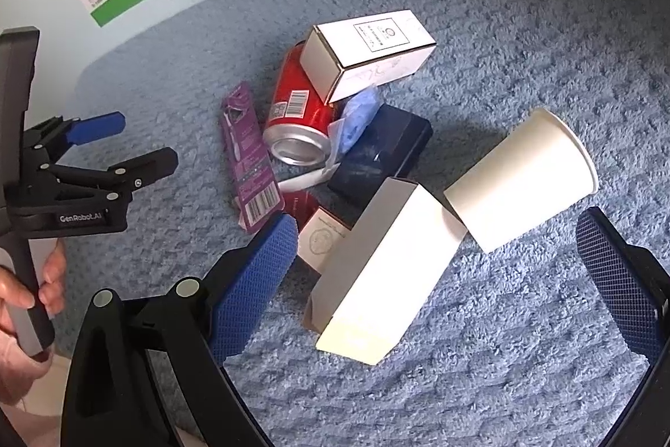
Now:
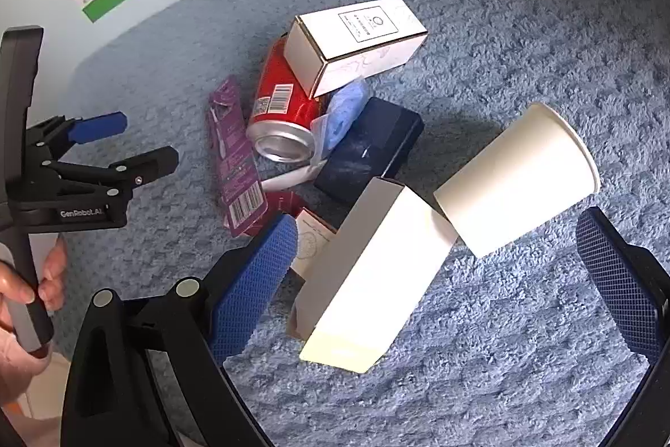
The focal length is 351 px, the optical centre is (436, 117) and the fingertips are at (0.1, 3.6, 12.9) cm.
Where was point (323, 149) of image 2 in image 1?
[337, 152]
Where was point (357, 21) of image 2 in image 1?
[371, 32]
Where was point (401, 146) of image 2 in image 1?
[411, 150]
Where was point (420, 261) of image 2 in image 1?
[430, 256]
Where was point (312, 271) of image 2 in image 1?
[327, 266]
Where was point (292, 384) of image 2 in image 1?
[303, 379]
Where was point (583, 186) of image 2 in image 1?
[583, 186]
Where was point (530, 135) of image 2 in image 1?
[533, 138]
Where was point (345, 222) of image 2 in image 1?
[359, 220]
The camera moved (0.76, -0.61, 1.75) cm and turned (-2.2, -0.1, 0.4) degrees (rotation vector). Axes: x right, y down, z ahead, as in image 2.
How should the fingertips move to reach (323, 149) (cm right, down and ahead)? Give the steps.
In image 1: (337, 152)
Lens distortion: too large to triangulate
Depth by eye: about 26.6 cm
Right of the camera: about -8.9 cm
Down from the camera: about 2.5 cm
From the fingertips = (right, down, depth) - fingertips = (-8.9, 2.5, 26.6) - (0.1, 3.6, 12.9) = (-9.0, -1.1, 13.7) cm
Would the fingertips close on that exact spot? no
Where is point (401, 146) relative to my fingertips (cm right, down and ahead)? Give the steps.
In image 1: (411, 150)
Lens distortion: small
Corrected for the turn = (411, 150) rotated by (2.2, 0.1, -0.4) degrees = (412, 137)
Parallax in x = 412 - 401 = 11 px
Pixels from centre = 412 - 436 = -24 px
Depth = (focal length * move right - pixels from centre * move ahead) / parallax = (351 * 0.76 - (-24) * 1.75) / 11 = (266.76 - (-42)) / 11 = 308.76 / 11 = 28.1 cm
Right of the camera = (x - centre x) * depth / focal length = (401 - 436) * 28.1 / 351 = -2.8 cm
Down from the camera = (y - centre y) * depth / focal length = (146 - 117) * 28.1 / 351 = 2.3 cm
From the fingertips = (right, down, depth) - fingertips = (-2.8, 2.3, 28.1) - (0.1, 3.6, 12.9) = (-2.9, -1.3, 15.2) cm
Would the fingertips close on that exact spot? no
